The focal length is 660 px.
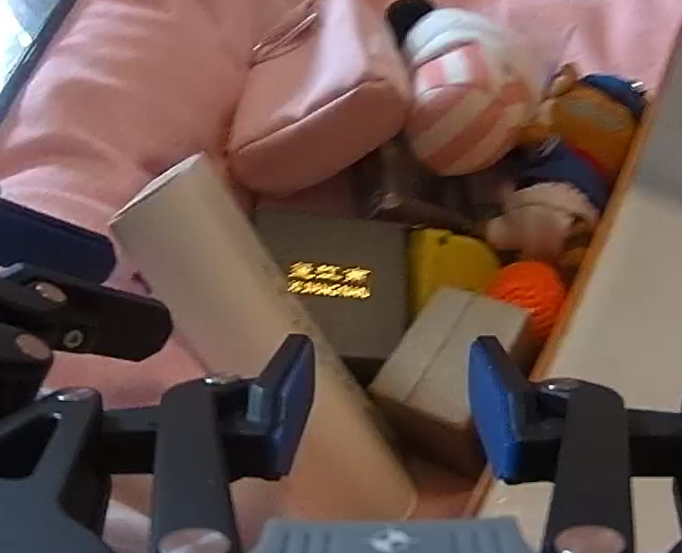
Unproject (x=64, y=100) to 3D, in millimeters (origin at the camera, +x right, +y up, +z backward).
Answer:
(-115, 69, -255)

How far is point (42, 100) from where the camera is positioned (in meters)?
0.25

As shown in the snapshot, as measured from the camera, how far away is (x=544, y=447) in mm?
92

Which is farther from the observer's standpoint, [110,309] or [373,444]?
[373,444]

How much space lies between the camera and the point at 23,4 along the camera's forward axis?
287 mm

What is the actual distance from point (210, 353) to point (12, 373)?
110 mm

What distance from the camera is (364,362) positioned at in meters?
0.28

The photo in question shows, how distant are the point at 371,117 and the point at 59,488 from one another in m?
0.24

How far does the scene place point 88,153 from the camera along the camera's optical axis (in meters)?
0.25

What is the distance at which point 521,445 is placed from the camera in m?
0.09

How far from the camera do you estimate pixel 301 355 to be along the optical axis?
120 mm

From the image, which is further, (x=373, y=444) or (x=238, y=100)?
(x=238, y=100)

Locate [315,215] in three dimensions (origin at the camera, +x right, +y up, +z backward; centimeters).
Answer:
(-1.2, 2.8, -31.1)

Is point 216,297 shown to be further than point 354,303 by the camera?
No

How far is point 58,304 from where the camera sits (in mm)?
125

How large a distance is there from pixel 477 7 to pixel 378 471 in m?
0.32

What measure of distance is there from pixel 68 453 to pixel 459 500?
21.0cm
